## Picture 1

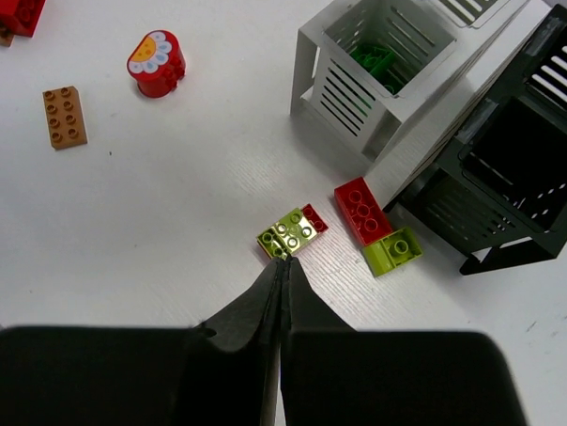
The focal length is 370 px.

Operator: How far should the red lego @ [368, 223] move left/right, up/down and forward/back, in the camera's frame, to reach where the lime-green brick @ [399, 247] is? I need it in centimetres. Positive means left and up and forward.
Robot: [-3.1, -2.4, 0.0]
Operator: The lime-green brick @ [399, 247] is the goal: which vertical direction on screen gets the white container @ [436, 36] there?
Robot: down
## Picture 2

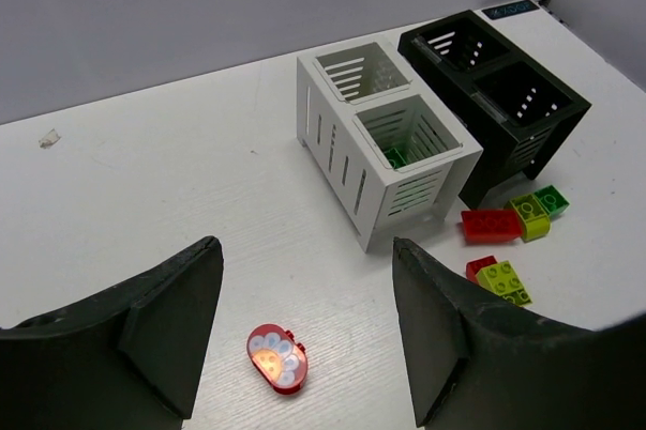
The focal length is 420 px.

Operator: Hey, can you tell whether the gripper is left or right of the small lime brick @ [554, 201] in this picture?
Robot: left
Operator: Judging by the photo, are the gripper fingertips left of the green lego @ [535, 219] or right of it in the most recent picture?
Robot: left
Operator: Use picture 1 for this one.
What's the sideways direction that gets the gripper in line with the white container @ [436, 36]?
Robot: right
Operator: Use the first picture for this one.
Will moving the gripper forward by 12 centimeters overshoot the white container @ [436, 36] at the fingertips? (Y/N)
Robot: N
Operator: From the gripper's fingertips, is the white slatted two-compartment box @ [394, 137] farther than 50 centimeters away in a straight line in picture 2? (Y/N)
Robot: N
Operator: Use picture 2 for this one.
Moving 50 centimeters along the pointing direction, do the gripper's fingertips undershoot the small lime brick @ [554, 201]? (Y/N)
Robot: N
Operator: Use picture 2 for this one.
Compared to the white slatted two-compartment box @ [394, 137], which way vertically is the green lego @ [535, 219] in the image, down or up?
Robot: down
